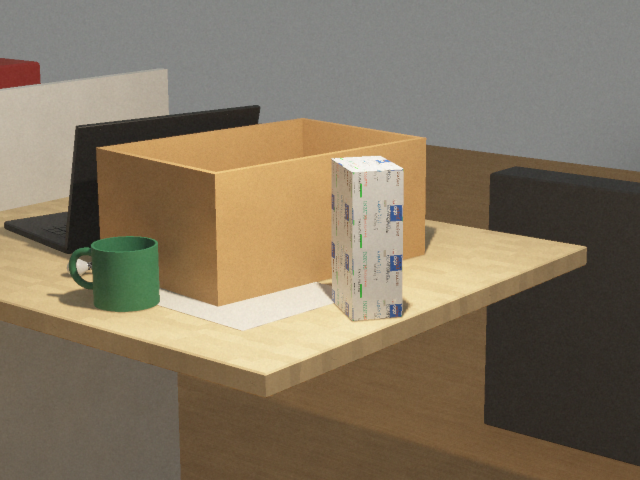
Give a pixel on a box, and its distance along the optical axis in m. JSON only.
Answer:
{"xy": [367, 237], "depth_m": 1.620}

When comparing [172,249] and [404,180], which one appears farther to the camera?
[404,180]

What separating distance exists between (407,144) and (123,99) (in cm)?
72.7

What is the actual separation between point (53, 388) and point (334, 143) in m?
0.73

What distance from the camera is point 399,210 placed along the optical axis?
1.62 m

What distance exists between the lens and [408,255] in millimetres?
1929

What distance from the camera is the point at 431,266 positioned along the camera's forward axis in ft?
6.20

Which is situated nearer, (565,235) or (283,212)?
(283,212)

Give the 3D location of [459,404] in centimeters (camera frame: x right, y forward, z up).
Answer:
(35.2, 341.8, -41.5)

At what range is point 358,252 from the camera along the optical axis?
1621 mm

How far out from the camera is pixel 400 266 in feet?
5.38

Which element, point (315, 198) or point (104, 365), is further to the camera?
point (104, 365)

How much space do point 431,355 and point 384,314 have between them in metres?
2.17

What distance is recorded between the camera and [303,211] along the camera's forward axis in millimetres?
1774

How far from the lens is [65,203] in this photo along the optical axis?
2306 millimetres

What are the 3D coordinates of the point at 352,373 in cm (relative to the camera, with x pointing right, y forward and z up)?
(8.8, 364.9, -36.0)

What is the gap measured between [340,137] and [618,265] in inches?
45.21

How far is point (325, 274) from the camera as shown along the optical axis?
1.82m
